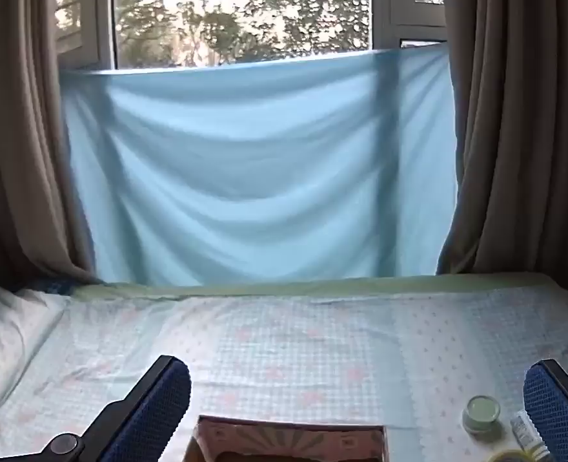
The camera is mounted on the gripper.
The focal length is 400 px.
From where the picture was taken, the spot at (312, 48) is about 1.094 m away.
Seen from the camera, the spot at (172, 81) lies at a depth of 1.147 m.
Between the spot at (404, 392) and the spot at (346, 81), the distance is 0.844 m.
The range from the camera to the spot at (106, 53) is 1.137 m.
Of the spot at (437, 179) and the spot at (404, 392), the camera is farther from the spot at (437, 179).
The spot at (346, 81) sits 1.086 m from the camera.
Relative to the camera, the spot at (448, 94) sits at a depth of 1.051 m.
